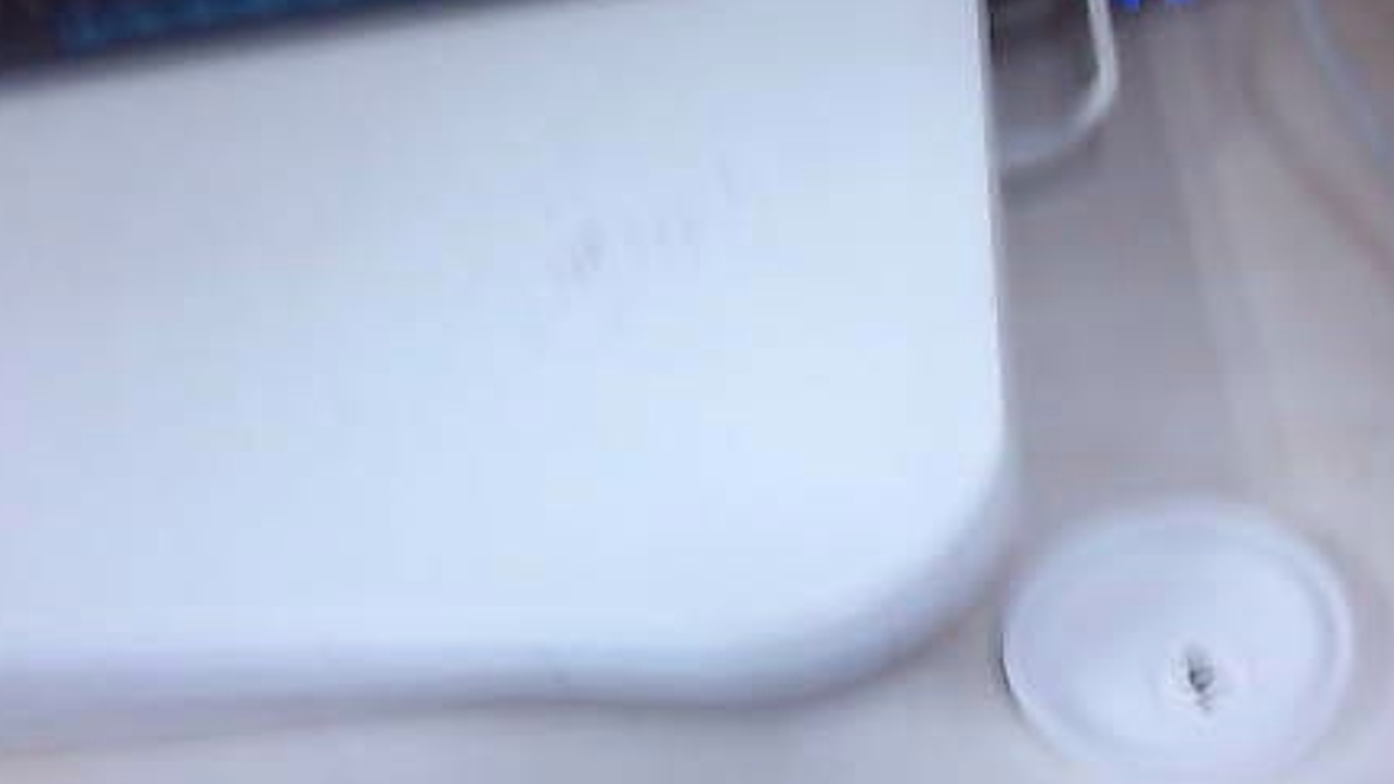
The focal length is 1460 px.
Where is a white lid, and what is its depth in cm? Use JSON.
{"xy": [1179, 640], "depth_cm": 30.7}
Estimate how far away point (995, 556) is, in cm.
27.3
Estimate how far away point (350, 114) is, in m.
0.441
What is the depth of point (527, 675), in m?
0.276
